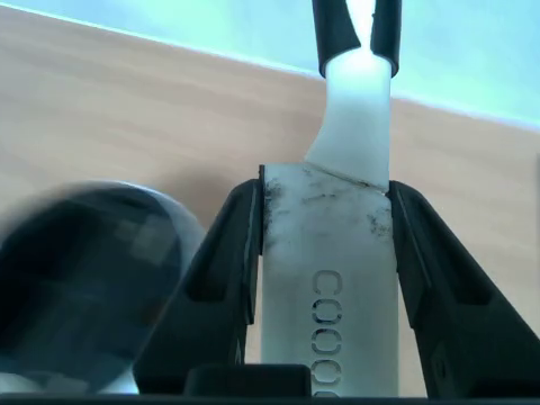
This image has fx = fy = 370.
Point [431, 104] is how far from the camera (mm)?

From where the picture was taken, point [431, 104] is about 564mm away.

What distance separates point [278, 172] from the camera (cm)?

From the viewpoint of this photo, point [278, 172] is 12.8cm away.

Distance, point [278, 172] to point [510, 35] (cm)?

Between point [278, 172] and point [510, 35], the distance is 50.4cm.

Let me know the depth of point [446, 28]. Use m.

The camera sees point [446, 28] at a depth of 0.485m.

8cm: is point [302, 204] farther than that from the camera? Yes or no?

Yes.

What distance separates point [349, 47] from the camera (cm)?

Seen from the camera, point [349, 47] lies at a depth of 13.2cm.

